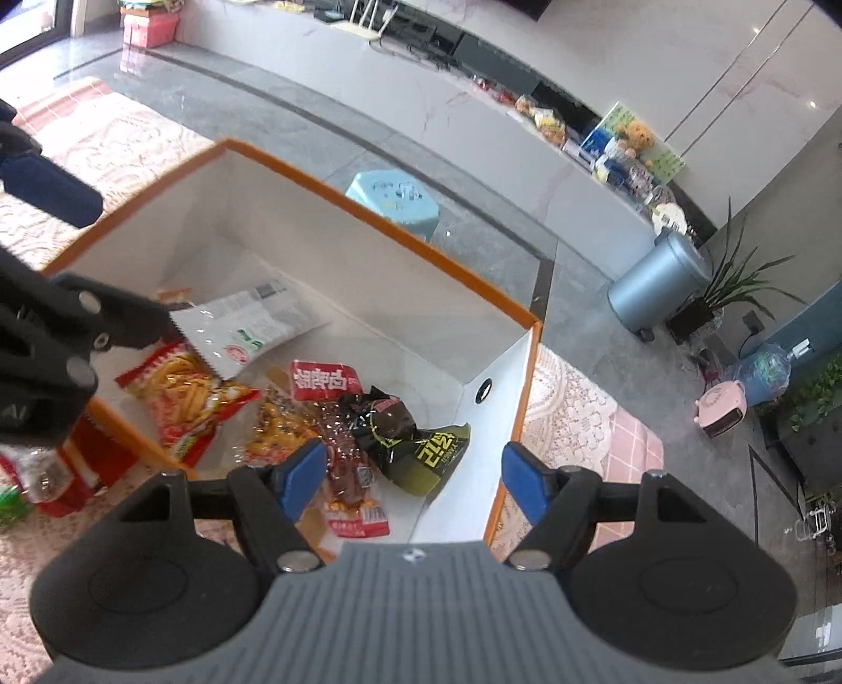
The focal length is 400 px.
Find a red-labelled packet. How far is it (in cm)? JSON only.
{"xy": [326, 379], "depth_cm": 28.3}
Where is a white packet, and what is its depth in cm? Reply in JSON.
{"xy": [247, 327], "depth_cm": 26.9}
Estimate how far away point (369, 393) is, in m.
0.322
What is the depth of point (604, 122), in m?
1.261
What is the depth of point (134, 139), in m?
0.350
